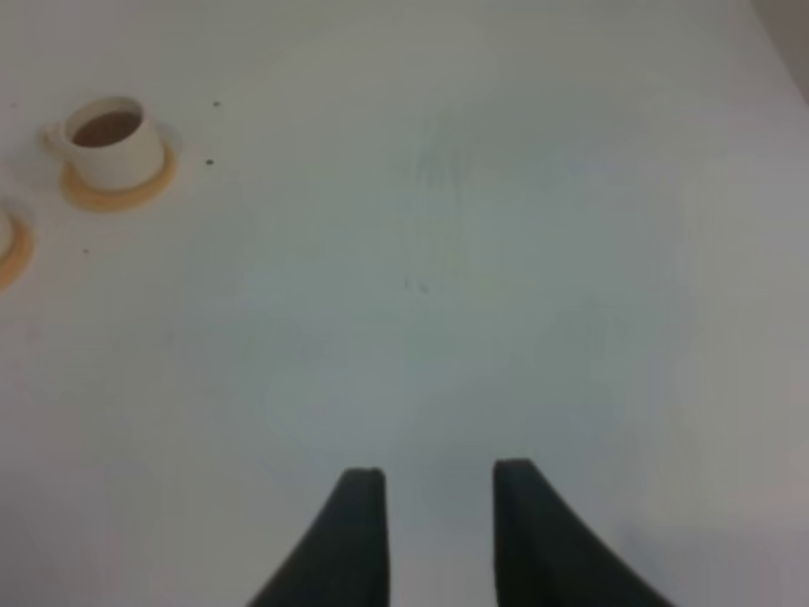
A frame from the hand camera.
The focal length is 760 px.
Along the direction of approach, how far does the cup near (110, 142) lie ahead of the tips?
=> 40 cm ahead.
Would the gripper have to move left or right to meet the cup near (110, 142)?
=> Confirmed: left.
